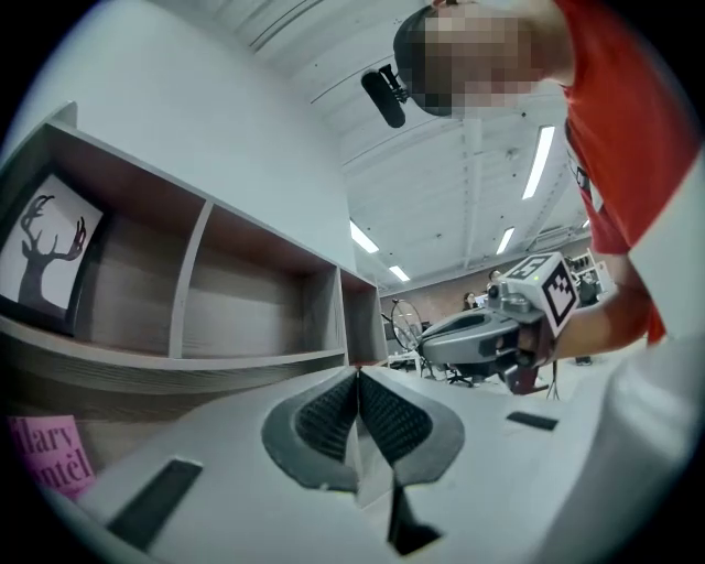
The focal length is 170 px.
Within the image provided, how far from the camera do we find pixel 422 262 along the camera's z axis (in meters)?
4.230

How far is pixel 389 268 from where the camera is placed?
416.6 cm

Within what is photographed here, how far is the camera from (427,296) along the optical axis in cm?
454.5

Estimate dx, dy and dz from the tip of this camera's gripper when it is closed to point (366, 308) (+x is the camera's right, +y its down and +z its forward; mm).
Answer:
(41, 53, 531)

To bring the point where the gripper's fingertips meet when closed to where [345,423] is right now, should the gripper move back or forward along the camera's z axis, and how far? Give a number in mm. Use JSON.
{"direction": "back", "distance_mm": 26}

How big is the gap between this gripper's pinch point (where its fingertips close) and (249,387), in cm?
30.2

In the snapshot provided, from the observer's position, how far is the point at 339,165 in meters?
1.130

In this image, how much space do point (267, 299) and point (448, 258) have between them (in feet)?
15.397

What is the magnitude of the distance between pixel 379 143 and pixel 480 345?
215.5cm

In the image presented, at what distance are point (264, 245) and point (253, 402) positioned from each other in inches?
12.14

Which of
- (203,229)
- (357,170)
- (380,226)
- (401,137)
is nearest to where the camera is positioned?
(203,229)

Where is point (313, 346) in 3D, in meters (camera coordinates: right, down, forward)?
(-0.106, 0.170, 0.413)

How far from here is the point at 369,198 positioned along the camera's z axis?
2.298m

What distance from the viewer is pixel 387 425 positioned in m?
0.069

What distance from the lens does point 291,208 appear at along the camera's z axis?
0.559 metres

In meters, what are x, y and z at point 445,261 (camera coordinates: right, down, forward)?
(2.562, -0.561, 4.279)

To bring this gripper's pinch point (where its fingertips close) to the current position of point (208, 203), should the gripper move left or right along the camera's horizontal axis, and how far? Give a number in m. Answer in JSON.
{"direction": "left", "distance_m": 0.212}

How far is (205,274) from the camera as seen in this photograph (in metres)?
0.260

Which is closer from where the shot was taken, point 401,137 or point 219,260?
point 219,260

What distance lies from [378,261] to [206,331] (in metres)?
3.784

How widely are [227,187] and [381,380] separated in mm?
541

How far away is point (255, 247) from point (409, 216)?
2855 millimetres

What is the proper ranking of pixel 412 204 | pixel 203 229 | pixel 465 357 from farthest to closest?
1. pixel 412 204
2. pixel 203 229
3. pixel 465 357

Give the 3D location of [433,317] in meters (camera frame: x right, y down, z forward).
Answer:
(2.225, 1.011, 4.327)

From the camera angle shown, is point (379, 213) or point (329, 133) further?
point (379, 213)

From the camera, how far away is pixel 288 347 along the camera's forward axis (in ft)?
1.258
